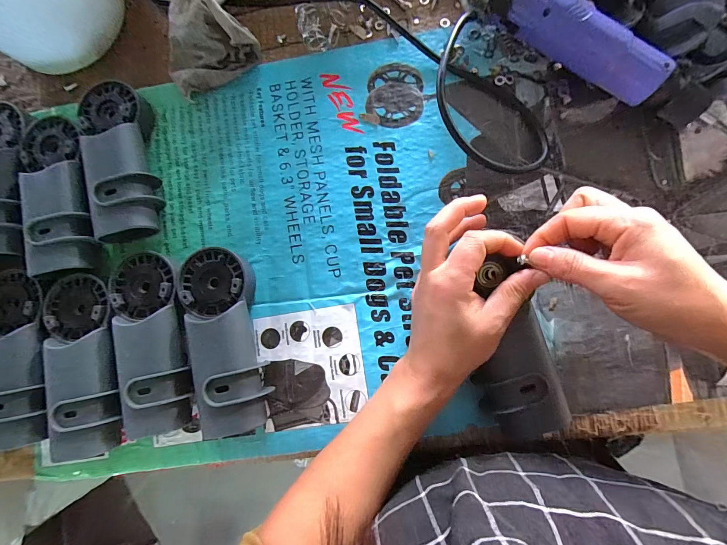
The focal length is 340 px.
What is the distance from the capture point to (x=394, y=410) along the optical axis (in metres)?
0.25

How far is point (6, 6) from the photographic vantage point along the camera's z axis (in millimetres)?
283

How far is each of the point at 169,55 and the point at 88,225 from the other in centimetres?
20.1

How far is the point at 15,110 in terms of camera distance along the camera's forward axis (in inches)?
13.34

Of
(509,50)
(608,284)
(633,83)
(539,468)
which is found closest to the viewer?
(608,284)

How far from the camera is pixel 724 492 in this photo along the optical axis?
1.325 feet

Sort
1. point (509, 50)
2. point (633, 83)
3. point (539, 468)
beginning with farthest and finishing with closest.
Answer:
point (509, 50) > point (633, 83) > point (539, 468)

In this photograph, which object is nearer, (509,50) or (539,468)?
(539,468)

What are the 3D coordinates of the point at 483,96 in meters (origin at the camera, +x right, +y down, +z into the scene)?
(0.116, -0.171, 0.329)

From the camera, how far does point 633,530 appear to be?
0.17 m

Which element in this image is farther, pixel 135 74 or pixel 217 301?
pixel 135 74

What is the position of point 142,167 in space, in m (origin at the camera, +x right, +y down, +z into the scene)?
(-0.219, -0.104, 0.326)

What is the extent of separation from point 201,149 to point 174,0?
6.08 inches

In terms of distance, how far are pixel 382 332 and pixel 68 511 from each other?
1.13 m

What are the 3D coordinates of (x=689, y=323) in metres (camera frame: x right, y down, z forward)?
(0.186, 0.029, 0.196)

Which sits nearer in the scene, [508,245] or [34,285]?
[508,245]

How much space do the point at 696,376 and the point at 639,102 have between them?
0.24 meters

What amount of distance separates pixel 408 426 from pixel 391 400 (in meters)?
0.02

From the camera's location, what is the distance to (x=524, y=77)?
32.9 centimetres

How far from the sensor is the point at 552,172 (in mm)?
317

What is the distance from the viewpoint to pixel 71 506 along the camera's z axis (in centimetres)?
86.7

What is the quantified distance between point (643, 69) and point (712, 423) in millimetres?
302

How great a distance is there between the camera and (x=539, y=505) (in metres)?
0.19
